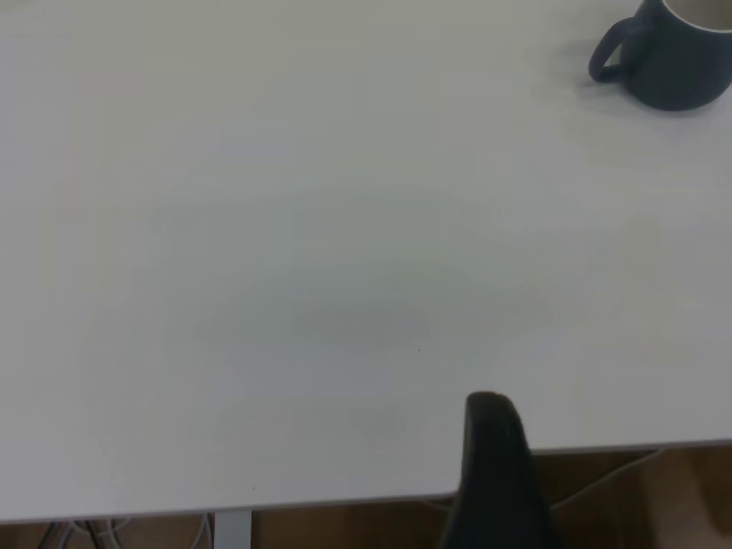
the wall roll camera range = no wall roll in view
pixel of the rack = no rack visible
